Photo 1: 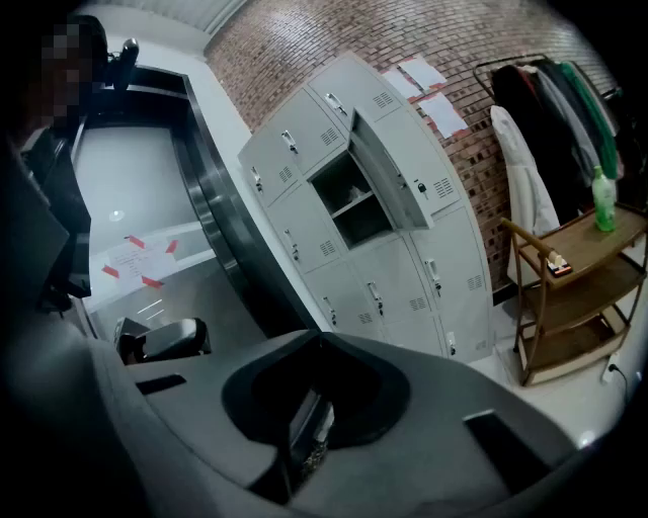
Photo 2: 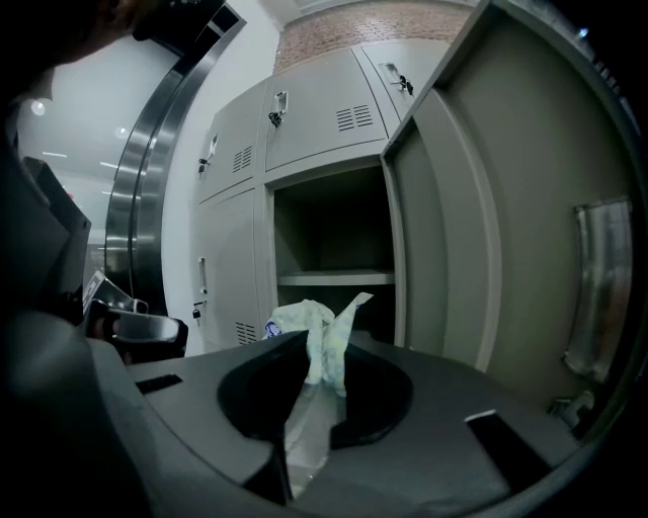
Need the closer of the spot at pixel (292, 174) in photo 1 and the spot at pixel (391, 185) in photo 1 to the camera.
spot at pixel (391, 185) in photo 1

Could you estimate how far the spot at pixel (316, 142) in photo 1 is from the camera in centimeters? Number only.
62.8

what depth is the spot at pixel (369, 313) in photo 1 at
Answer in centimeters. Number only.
81.1

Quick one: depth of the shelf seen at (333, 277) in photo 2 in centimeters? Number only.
31.5

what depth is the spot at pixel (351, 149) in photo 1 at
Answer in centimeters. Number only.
57.6

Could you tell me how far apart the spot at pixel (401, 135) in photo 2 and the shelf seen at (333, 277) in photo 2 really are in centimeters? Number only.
27.5

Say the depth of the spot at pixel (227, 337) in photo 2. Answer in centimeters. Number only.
36.1

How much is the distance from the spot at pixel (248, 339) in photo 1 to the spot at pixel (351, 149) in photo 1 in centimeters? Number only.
108.5

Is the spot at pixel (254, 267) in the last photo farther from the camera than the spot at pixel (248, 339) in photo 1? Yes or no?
no

